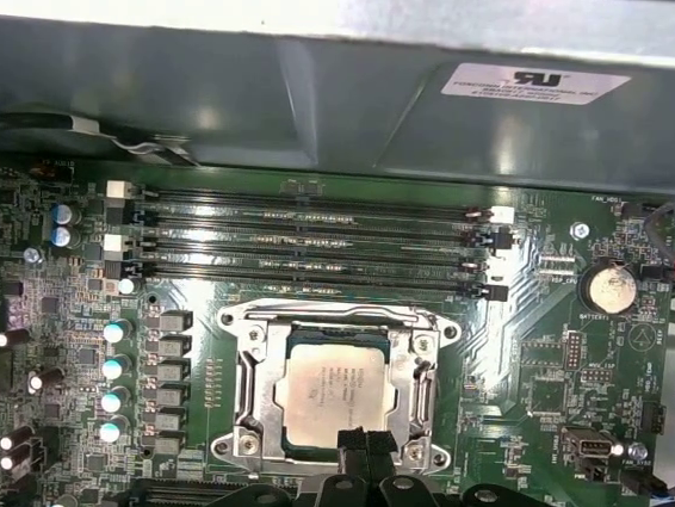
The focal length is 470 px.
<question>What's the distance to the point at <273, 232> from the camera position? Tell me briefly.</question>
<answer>The distance between the lens and the point at <273, 232> is 19.8 cm.</answer>
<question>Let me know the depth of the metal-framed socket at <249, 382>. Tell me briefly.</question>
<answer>From where the picture was taken, the metal-framed socket at <249, 382> is about 19.4 cm away.</answer>
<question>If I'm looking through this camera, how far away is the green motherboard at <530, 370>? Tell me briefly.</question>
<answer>The green motherboard at <530, 370> appears at a camera distance of 20.3 cm.</answer>
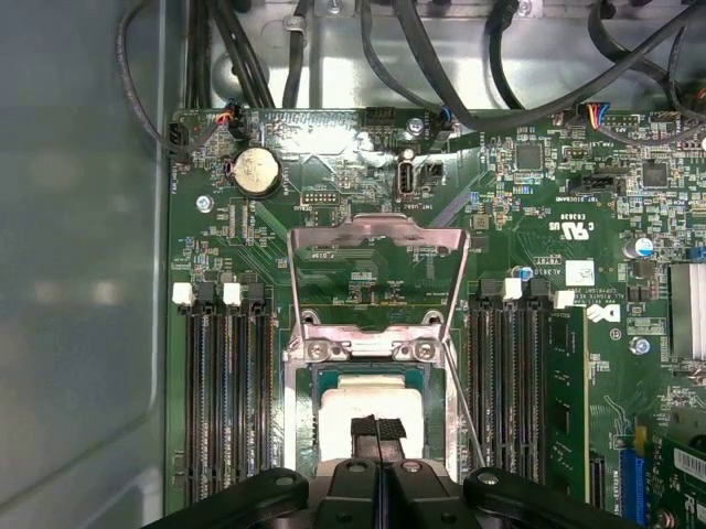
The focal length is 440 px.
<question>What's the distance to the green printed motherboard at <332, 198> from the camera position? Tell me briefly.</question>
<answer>The distance between the lens and the green printed motherboard at <332, 198> is 19.7 cm.</answer>
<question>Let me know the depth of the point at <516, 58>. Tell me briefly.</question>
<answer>From where the picture was taken, the point at <516, 58> is about 21.5 cm away.</answer>
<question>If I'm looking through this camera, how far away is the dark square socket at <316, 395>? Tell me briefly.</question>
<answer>The dark square socket at <316, 395> appears at a camera distance of 19.0 cm.</answer>
